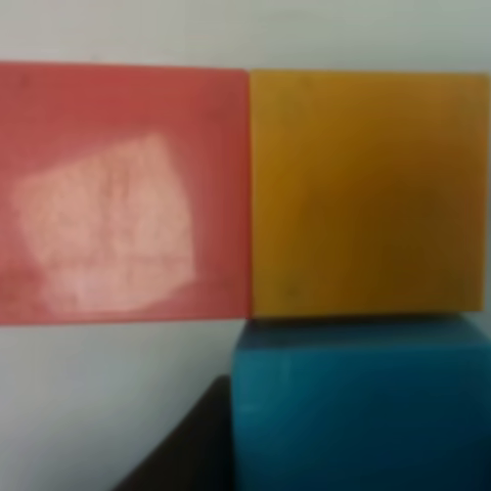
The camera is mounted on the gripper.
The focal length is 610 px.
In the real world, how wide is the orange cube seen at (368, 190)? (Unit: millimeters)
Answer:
38 millimeters wide.
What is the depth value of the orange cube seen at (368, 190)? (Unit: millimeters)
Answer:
Estimated at 98 millimeters.
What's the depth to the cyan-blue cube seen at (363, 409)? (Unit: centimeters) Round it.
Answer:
About 10 centimeters.
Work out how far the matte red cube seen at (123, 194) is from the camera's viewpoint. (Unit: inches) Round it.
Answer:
Depth: 4 inches.
